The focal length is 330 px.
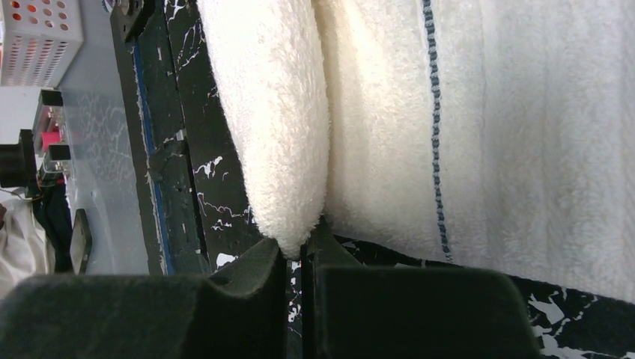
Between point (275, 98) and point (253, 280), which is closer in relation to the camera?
point (253, 280)

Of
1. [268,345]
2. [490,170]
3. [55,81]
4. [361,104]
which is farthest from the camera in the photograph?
[55,81]

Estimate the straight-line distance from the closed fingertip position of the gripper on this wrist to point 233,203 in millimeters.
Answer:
73

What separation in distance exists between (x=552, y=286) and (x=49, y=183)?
37.85 inches

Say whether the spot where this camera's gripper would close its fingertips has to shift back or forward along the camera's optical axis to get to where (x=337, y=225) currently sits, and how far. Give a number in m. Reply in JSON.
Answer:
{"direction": "back", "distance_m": 0.023}

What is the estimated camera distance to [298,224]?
10.3cm

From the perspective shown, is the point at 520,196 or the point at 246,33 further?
the point at 246,33

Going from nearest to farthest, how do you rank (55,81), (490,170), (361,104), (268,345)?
1. (268,345)
2. (490,170)
3. (361,104)
4. (55,81)

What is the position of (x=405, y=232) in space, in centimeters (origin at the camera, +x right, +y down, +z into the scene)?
(2.9, 1.6, 10.7)

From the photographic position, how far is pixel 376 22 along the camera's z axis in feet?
0.344

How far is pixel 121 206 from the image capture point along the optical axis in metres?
0.387

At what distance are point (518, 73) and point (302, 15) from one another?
0.218ft

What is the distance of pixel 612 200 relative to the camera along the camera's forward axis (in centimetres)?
7.4

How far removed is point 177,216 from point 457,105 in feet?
0.811

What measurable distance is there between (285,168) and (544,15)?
0.078 metres

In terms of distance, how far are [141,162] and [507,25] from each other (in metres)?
0.327

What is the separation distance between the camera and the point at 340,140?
117 millimetres

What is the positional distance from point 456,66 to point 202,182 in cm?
19.0

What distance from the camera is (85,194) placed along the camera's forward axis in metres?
0.536

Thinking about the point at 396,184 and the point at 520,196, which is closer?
the point at 520,196

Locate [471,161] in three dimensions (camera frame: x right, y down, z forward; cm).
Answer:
(4.4, -0.6, 9.2)

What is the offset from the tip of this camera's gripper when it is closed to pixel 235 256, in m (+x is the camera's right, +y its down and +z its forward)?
(-0.045, 0.031, 0.061)

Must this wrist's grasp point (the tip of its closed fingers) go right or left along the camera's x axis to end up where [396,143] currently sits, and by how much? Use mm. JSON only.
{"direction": "right", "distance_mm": 34}

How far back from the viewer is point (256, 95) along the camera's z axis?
10.5cm

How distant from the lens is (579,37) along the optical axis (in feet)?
0.242

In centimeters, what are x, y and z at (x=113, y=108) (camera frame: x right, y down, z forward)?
(-24.1, -8.8, 38.0)

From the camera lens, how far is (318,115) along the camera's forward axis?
105 mm
